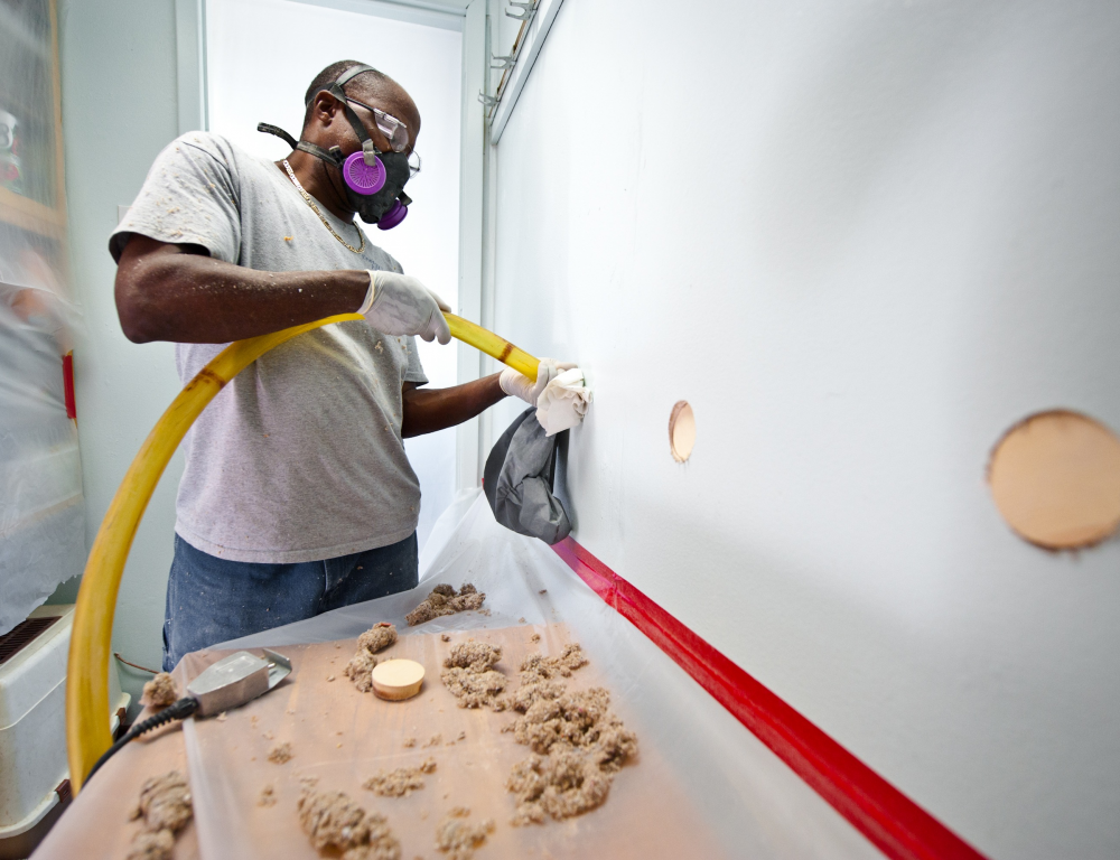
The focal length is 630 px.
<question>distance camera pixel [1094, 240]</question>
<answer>About 0.342 metres.</answer>
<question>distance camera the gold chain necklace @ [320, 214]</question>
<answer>About 1.043 metres.</answer>
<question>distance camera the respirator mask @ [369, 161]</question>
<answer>About 1.032 metres.</answer>
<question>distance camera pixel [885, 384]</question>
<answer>About 0.440 metres.</answer>
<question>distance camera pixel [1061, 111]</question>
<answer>About 0.352 metres.</answer>
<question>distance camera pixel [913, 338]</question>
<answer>About 0.423 metres.</answer>
